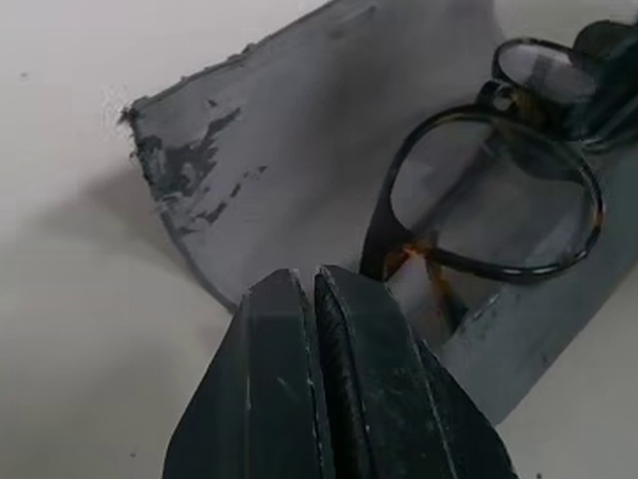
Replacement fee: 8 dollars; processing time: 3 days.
How far away from the viewer does the case located at (294, 136) sit? A rough figure will do. Spell it out.
nineteen centimetres
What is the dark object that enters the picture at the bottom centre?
It is the gripper, with its jaws close together.
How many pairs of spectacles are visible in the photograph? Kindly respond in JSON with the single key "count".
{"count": 1}
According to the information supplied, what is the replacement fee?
The replacement fee is 8 dollars.
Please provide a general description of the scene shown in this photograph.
A pair of dark-rimmed glasses with tortoiseshell patches rests on a worn grey case, which lies open on a pale surface. The dark jaws of a gripper extend into the view from the bottom edge. Another dark object is partly visible at the upper right.
